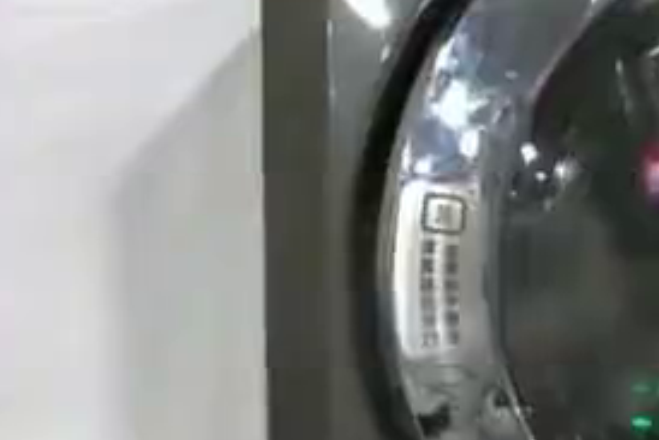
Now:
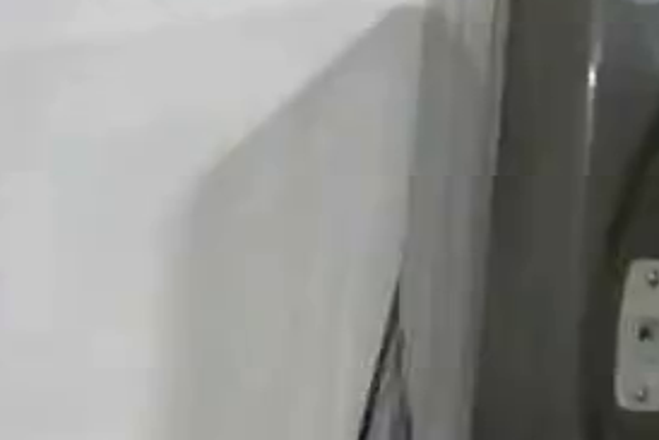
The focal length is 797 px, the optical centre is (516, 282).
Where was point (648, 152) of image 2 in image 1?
[387, 104]
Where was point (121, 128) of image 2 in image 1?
[43, 133]
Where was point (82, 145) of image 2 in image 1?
[9, 152]
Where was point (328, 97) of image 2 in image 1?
[234, 83]
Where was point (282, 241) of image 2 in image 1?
[206, 223]
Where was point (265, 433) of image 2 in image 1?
[211, 403]
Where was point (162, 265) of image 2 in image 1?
[97, 257]
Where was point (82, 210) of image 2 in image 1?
[17, 213]
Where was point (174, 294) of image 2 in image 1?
[111, 282]
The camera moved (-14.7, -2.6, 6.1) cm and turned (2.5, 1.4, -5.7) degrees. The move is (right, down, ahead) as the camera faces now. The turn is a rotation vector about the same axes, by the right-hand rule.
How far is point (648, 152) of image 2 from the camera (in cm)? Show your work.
Same point in image 1: (387, 104)
Lens distortion: small
Without the rotation = (387, 104) rotated by (-2.5, -1.4, 5.7) degrees = (385, 127)
Disparity in x = 385 - 648 = -263 px
Pixels from centre = 385 - 516 = -131 px
Depth = (focal length * move right - pixels from centre * move ahead) / disparity = (797 * (-14.7) - (-131) * 6.1) / (-263) = (-11715.9 - (-799.1)) / (-263) = -10916.8 / (-263) = 41.5 cm
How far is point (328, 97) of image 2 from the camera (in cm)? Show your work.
Same point in image 1: (234, 83)
Lens distortion: small
Without the rotation = (234, 83) rotated by (-2.5, -1.4, 5.7) degrees = (235, 90)
Disparity in x = 235 - 328 = -93 px
Pixels from centre = 235 - 516 = -281 px
Depth = (focal length * move right - pixels from centre * move ahead) / disparity = (797 * (-14.7) - (-281) * 6.1) / (-93) = (-11715.9 - (-1714.1)) / (-93) = -10001.8 / (-93) = 107.5 cm
